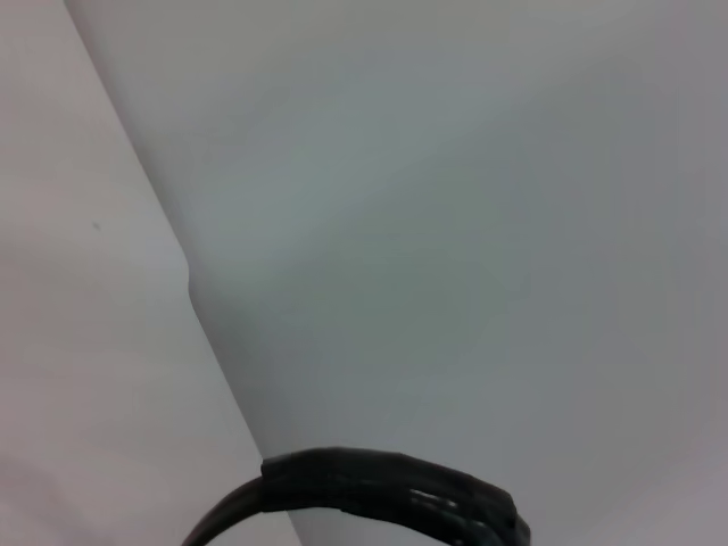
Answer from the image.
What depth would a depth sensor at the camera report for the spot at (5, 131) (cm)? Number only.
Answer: 47.0
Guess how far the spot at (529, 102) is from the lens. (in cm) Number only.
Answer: 49.8
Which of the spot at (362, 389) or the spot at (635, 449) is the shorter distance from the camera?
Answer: spot at (635, 449)
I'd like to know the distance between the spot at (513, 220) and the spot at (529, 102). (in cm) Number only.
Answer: 8.8
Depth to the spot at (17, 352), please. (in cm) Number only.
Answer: 35.1
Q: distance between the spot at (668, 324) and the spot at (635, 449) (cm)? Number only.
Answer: 7.9
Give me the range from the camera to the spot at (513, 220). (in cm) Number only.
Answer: 48.3
